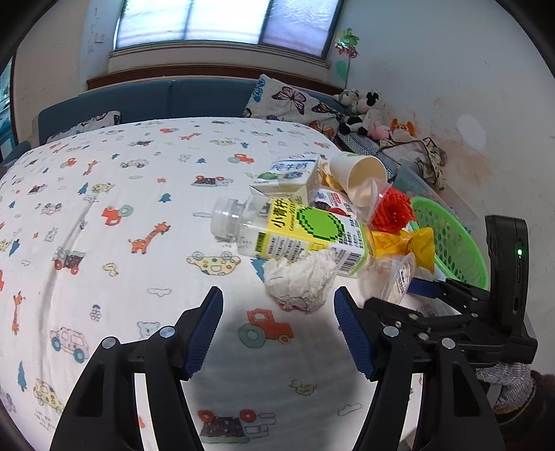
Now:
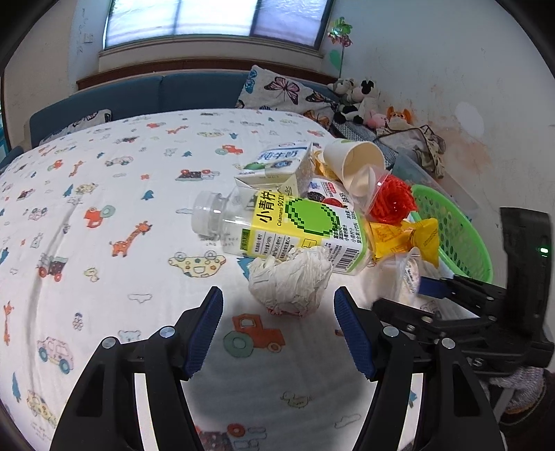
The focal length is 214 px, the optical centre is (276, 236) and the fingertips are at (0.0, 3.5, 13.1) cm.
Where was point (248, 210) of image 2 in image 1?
[261, 216]
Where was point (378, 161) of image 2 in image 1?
[380, 175]
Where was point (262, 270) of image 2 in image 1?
[276, 268]
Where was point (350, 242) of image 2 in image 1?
[353, 247]
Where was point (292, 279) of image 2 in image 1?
[304, 277]
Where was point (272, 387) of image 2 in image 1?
[282, 376]
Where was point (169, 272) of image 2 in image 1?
[188, 269]
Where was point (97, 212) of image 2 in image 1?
[115, 211]
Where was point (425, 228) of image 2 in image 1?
[421, 236]
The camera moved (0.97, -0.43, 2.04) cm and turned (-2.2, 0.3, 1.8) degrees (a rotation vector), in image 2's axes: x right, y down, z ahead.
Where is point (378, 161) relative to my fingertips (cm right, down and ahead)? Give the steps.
In image 1: (380, 175)
Lens distortion: too large to triangulate
Estimated depth ~ 24.0 cm
Right of the camera ~ 13.0 cm
Down from the camera ~ -9.6 cm
Offset = (right, down, depth) - fingertips = (13.0, -9.6, 24.0) - (0.0, 3.5, 13.1) = (13.0, -13.1, 10.9) cm
Between the fingers? no
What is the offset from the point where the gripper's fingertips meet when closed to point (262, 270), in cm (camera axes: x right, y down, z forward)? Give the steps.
In image 1: (276, 268)
Lens distortion: small
Without the rotation = (276, 268) rotated by (2.2, -0.3, -1.8) degrees = (276, 260)
Disparity in x = 276 - 262 = 14 px
Pixels from centre = 276 - 276 = 0 px
Depth = (focal length * move right - pixels from centre * move ahead) / disparity = (214 * 0.97 - 0 * 2.04) / 14 = (207.58 - 0) / 14 = 207.58 / 14 = 14.8 cm
Right of the camera = (x - centre x) * depth / focal length = (262 - 276) * 14.8 / 214 = -1.0 cm
Down from the camera = (y - centre y) * depth / focal length = (270 - 236) * 14.8 / 214 = 2.4 cm
Offset = (right, down, depth) - fingertips = (-1.0, 2.4, 14.8) - (0.0, 3.5, 13.1) = (-1.0, -1.1, 1.7) cm
Between the fingers? no
